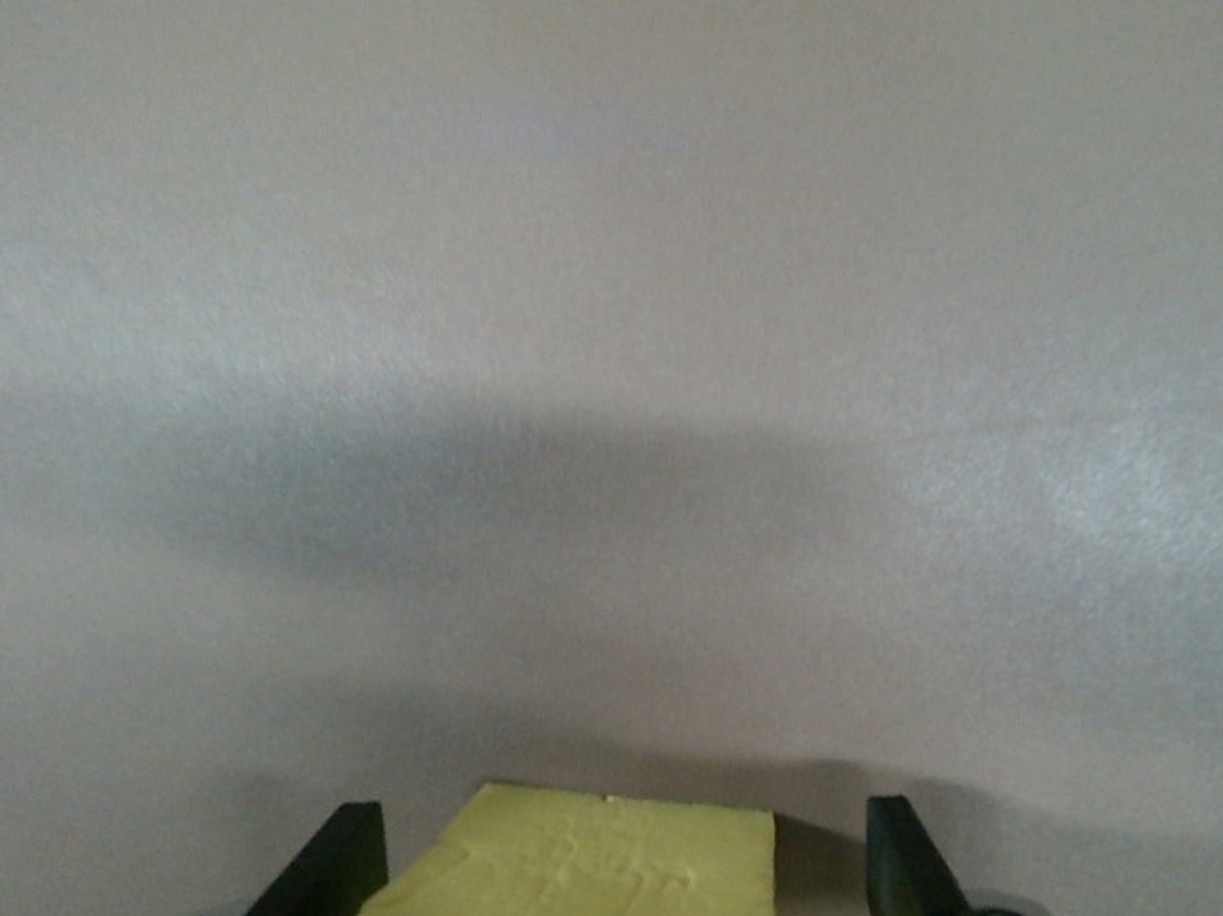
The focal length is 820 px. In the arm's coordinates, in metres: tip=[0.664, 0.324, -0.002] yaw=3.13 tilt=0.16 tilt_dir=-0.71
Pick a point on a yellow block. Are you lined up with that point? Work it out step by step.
Yellow block: pixel (553, 904)
Spot straight below the gripper: (628, 809)
Offset right in the picture ≈ -0.004 m
Offset up in the picture ≈ 0.001 m
Picture right, in the arm's axes = (cos(yaw), sin(yaw)) = (cos(3.13), sin(3.13)) = (-1.000, 0.012)
Picture up, in the arm's axes = (-sin(yaw), cos(yaw)) = (-0.012, -1.000)
Move = offset right × picture right + offset up × picture up = -0.004 × (-1.000, 0.012) + 0.001 × (-0.012, -1.000) = (0.004, -0.001) m
Goal = tip + move = (0.664, 0.324) + (0.004, -0.001) = (0.668, 0.323) m
Length of the move = √(0.004² + (-0.001)²) = 0.004 m
Lined up (within 0.02 m)? 0.004 < 0.02, so yes
